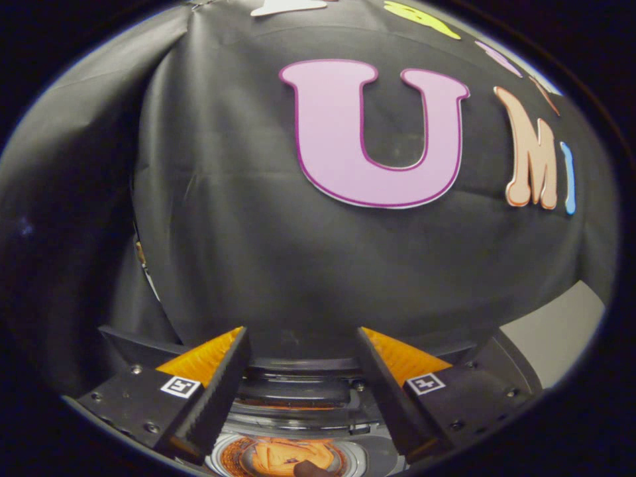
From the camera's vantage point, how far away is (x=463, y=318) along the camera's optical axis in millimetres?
400

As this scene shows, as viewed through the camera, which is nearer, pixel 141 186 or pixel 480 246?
pixel 141 186

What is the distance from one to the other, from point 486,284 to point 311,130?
1.621 ft

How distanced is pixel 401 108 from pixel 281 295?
0.419 m

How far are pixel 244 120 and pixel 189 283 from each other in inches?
11.94

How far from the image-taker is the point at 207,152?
0.287 metres

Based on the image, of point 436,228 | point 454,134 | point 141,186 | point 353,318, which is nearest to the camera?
point 141,186

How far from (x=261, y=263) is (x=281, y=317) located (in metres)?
0.134

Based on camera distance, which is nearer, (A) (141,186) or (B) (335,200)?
(A) (141,186)

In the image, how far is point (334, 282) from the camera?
14.83 inches

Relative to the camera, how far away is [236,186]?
0.319 m

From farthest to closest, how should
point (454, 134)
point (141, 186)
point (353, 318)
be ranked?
point (353, 318), point (454, 134), point (141, 186)

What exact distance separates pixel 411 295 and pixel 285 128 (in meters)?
0.405

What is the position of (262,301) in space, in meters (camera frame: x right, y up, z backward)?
(-0.104, -0.134, -0.381)

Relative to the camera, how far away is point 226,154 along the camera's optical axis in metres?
0.298

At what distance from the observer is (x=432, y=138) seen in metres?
0.265

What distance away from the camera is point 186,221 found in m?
0.277

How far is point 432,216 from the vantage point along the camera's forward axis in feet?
1.065

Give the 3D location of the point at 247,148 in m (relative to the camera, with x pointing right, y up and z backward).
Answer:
(-0.108, 0.164, -0.300)

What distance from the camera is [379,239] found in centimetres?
34.9

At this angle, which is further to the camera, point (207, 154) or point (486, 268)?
point (486, 268)

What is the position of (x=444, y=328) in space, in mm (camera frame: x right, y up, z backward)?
(303, -238, -409)

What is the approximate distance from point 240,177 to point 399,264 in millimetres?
313
